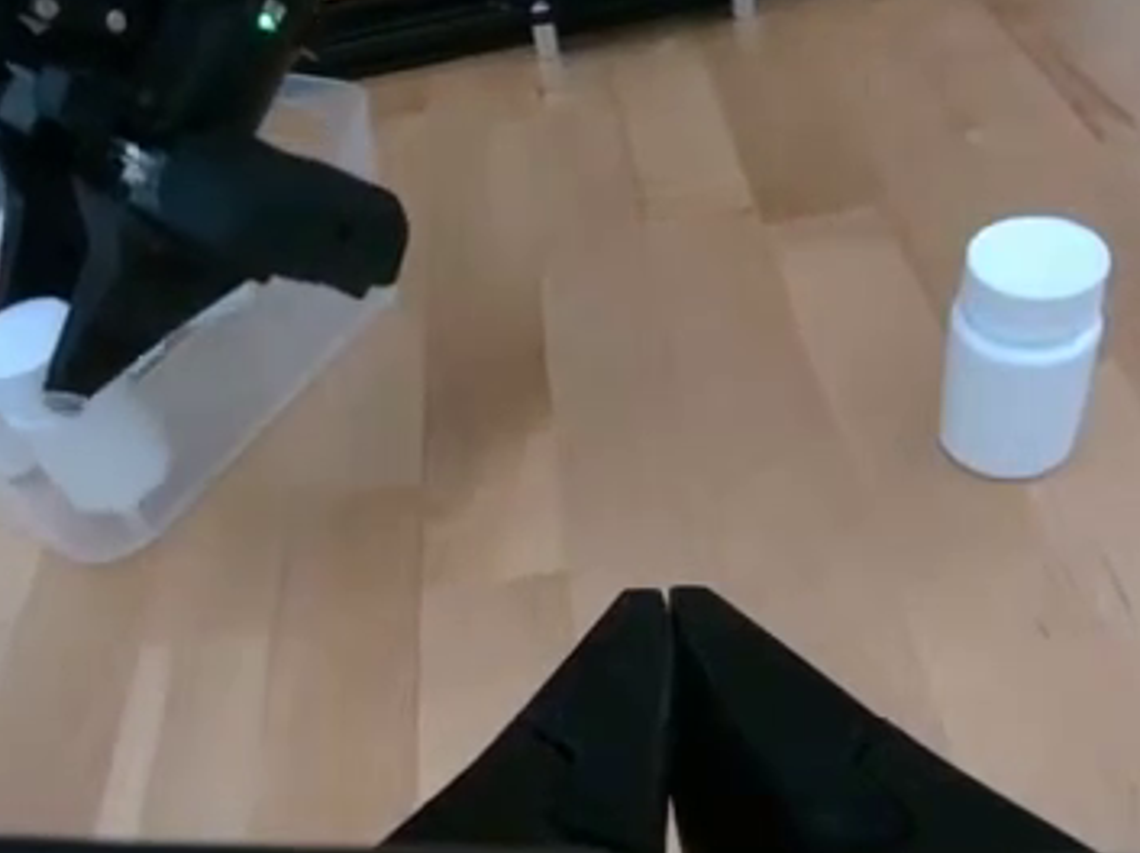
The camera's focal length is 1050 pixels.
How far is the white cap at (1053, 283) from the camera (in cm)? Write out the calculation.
Actual span ≈ 3.4 cm
Edges: (967, 267), (1103, 293)
Apparent span = √((1103 - 967)² + (293 - 267)²) = 138 px
Depth = focal length · actual span / apparent span = 1050 · 3.4 / 138 = 25.9 cm
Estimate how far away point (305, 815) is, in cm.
28.1
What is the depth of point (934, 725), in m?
0.265
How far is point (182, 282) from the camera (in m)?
0.291
